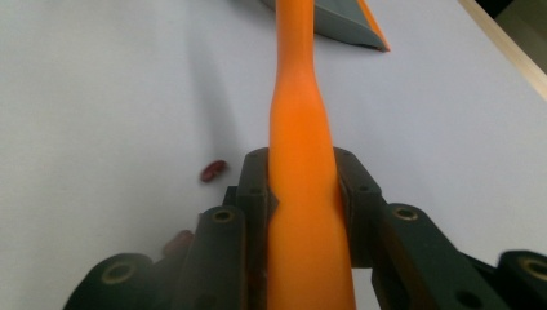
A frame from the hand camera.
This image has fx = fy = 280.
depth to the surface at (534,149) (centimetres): 23.4
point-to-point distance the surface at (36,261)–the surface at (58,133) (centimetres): 6.6
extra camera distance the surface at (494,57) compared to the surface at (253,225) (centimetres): 23.5
